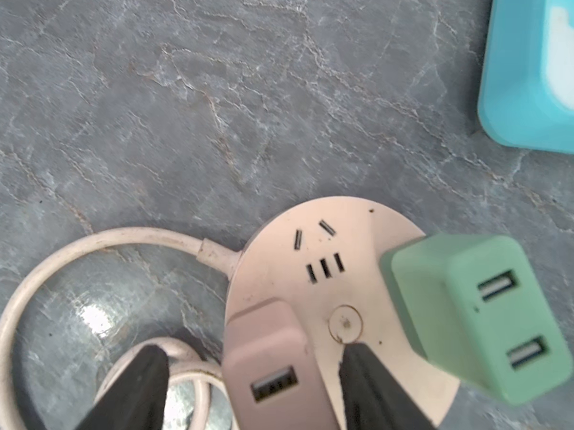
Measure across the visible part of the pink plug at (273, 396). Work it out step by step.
Real size ≈ 2.5 cm
Endpoints: (233, 410), (321, 380)
Size in the image = √((321 - 233)² + (410 - 380)²) = 93 px
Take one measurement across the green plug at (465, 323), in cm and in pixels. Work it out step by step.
Real size ≈ 4.8 cm
Endpoints: (413, 348), (540, 288)
Size in the image = √((540 - 413)² + (348 - 288)²) = 140 px
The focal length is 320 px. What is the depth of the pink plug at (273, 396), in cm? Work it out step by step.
Distance = focal length × real size / size in the image = 320 × 2.5 / 93 = 8.6 cm
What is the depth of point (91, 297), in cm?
15.9
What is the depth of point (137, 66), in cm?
17.8
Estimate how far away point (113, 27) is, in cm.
18.1
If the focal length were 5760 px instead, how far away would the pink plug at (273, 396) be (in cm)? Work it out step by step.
Distance = focal length × real size / size in the image = 5760 × 2.5 / 93 = 154.8 cm
